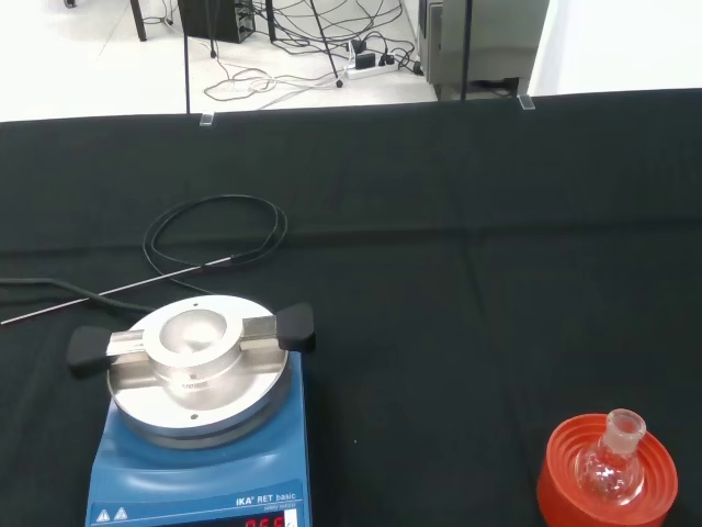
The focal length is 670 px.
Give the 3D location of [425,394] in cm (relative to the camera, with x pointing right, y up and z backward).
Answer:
(6.6, -12.1, -62.1)

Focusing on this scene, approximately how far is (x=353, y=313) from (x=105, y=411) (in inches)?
10.08

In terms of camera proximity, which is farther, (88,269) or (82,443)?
(88,269)

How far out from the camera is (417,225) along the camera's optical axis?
81.9 cm

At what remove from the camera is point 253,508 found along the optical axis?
478 mm

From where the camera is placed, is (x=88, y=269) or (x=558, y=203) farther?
(x=558, y=203)

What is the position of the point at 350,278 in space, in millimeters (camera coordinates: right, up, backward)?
(-4, -16, -747)

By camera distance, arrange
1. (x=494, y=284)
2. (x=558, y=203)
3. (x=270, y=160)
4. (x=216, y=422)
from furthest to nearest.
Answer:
(x=270, y=160)
(x=558, y=203)
(x=494, y=284)
(x=216, y=422)

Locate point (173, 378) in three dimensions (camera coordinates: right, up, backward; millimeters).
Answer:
(-135, -85, -505)

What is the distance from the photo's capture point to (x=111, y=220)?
84.0cm

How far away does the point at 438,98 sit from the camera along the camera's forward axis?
2.609 metres

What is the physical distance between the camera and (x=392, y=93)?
2695 millimetres

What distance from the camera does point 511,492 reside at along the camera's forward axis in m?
0.545

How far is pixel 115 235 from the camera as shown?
81.6cm

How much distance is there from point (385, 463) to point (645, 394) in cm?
24.9

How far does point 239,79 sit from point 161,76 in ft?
1.099

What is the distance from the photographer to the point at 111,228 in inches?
32.52

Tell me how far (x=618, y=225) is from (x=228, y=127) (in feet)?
1.865

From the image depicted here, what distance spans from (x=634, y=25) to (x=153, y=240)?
1.310 meters

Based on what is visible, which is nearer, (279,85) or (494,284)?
(494,284)

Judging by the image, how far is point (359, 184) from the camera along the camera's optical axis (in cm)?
88.9

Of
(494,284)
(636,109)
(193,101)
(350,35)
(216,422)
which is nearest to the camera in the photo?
(216,422)

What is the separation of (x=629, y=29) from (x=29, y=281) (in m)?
1.457
